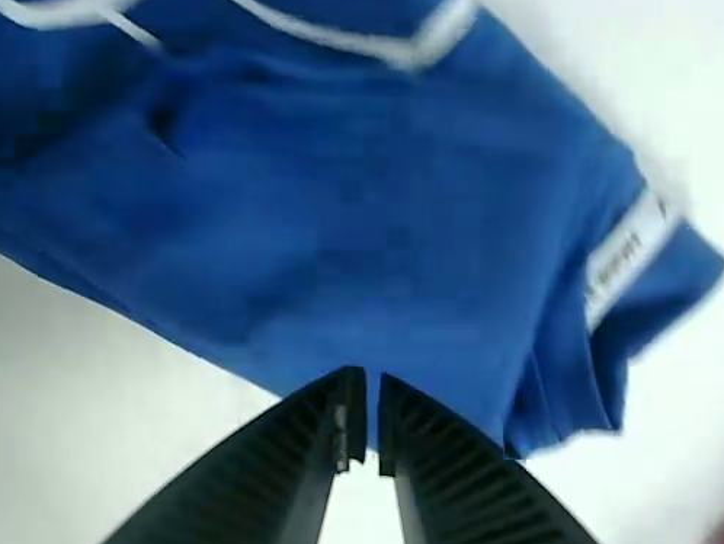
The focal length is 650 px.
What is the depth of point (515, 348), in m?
0.157
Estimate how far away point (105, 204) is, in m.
0.157
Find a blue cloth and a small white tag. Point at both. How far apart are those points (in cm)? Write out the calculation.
Blue cloth: at (301, 208), depth: about 15.6 cm
Small white tag: at (624, 256), depth: about 15.2 cm
Gap across the image: about 7.6 cm
Depth gap = 15.6 - 15.2 = 0.4 cm
Distance = sqrt(gap across the image^2 + depth gap^2) = sqrt(7.6^2 + 0.4^2) = 7.6 cm
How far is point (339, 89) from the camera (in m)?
0.149
